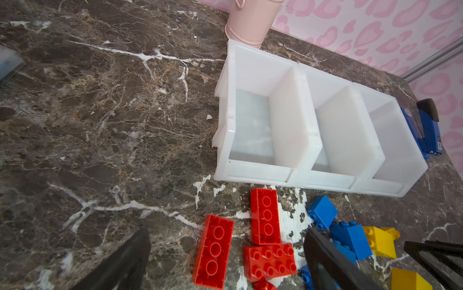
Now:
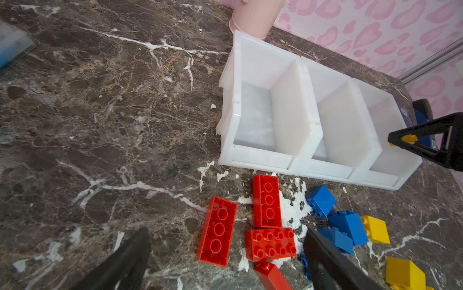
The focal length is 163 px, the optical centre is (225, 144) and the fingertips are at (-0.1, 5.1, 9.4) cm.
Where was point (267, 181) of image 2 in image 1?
[265, 195]
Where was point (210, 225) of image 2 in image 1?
[206, 245]
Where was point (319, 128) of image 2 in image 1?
[318, 139]
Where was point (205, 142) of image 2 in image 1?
[200, 155]
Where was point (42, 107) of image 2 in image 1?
[32, 127]
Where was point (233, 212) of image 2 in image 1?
[230, 230]
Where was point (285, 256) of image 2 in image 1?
[284, 274]
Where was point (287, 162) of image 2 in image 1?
[285, 175]
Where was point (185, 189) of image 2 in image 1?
[181, 206]
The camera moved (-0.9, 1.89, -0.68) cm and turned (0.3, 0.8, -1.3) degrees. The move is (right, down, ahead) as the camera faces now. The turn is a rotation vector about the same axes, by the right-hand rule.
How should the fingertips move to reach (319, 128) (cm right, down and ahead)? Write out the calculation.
Same point in image 1: (318, 139)
Lens distortion: small
Without the rotation = (318, 139) rotated by (-0.3, -0.8, 1.3) degrees = (315, 142)
Shift in y = 142 - 128 = 14 px
Pixels from centre = 142 - 144 = -2 px
Depth = (focal length * move down - pixels from centre * move ahead) / shift = (163 * 1.89 - (-2) * (-0.68)) / 14 = (308.07 - 1.36) / 14 = 306.71 / 14 = 21.9 cm
Right of the camera ≈ 12.6 cm
Down from the camera ≈ -2.0 cm
Offset = (right, down, depth) - fingertips = (12.6, -2.0, 21.9) - (-0.1, 5.1, 9.4) = (12.7, -7.1, 12.5) cm
Would closing now pinch that exact spot? no
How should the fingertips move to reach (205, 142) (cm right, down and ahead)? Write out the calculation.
Same point in image 1: (200, 155)
Lens distortion: small, but non-square pixels can throw off triangulation
Estimated depth ≈ 24.7 cm
Right of the camera = (x - centre x) * depth / focal length = (205 - 225) * 24.7 / 163 = -3.0 cm
Down from the camera = (y - centre y) * depth / focal length = (142 - 144) * 24.7 / 163 = -0.3 cm
Offset = (right, down, depth) - fingertips = (-3.0, -0.3, 24.7) - (-0.1, 5.1, 9.4) = (-2.9, -5.4, 15.3) cm
Would closing now pinch that exact spot? no
